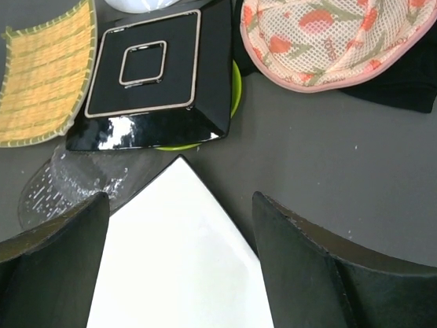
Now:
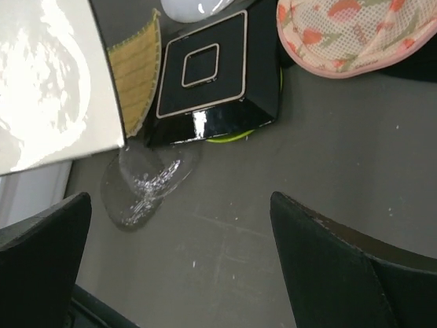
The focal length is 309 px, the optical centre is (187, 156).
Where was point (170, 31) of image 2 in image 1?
[107, 19]
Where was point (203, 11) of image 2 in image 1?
[147, 3]
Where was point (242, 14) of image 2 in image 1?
[195, 13]
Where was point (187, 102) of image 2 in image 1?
[125, 103]
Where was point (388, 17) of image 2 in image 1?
[359, 35]
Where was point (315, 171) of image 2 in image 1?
[272, 192]
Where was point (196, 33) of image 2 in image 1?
[140, 25]
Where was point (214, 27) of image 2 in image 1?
[161, 23]
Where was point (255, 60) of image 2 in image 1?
[212, 64]
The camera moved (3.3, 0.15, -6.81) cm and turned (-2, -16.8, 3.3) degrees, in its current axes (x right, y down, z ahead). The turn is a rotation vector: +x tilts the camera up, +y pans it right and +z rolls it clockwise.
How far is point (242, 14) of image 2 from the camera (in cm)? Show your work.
Same point in image 1: (195, 13)
Lens distortion: small
Without the rotation = (195, 13) rotated by (2, 16.8, -3.3) degrees = (281, -11)
Parallax in x = 281 − 242 = 39 px
Pixels from centre = 281 − 187 = 94 px
Depth = (focal length × move right − pixels from centre × move ahead) ÷ parallax = (309 × 3.3 − 94 × (-6.81)) ÷ 39 = (1019.7 − (-640.14)) ÷ 39 = 1659.84 ÷ 39 = 42.6 cm
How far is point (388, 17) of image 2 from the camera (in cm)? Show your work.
Same point in image 1: (359, 35)
Lens distortion: small
Without the rotation = (359, 35) rotated by (2, 16.8, -3.3) degrees = (500, -26)
Parallax in x = 500 − 388 = 112 px
Pixels from centre = 500 − 187 = 313 px
Depth = (focal length × move right − pixels from centre × move ahead) ÷ parallax = (309 × 3.3 − 313 × (-6.81)) ÷ 112 = (1019.7 − (-2131.53)) ÷ 112 = 3151.23 ÷ 112 = 28.1 cm
